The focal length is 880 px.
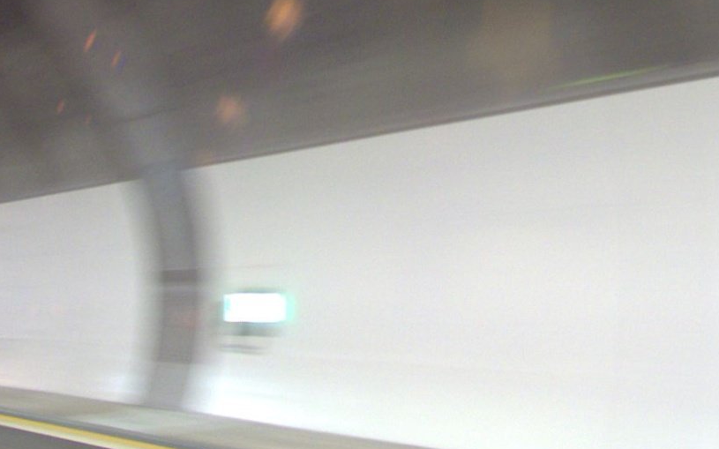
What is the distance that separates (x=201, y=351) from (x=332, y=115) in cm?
385

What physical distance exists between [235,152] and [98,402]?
14.9 feet

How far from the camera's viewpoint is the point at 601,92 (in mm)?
6995

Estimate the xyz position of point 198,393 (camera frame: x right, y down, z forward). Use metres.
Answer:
(-1.99, 2.06, 11.10)

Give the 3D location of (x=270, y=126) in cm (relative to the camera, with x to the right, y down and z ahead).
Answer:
(-96, -104, 996)

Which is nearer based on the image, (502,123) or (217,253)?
(502,123)

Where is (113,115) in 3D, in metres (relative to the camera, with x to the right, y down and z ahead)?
(-3.16, -1.34, 11.93)

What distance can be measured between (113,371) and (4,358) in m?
3.60

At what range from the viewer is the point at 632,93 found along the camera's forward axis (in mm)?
6832

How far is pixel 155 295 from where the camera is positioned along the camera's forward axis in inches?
485

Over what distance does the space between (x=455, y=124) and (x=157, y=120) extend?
15.4 feet

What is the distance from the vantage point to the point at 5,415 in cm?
1149

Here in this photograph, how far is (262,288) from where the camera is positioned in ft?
34.6

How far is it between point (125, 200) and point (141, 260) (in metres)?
0.83

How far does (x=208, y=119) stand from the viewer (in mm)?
10703

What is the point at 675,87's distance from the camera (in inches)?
258

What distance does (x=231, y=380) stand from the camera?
35.1 feet

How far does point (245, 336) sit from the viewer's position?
35.0ft

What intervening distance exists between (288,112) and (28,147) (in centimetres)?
595
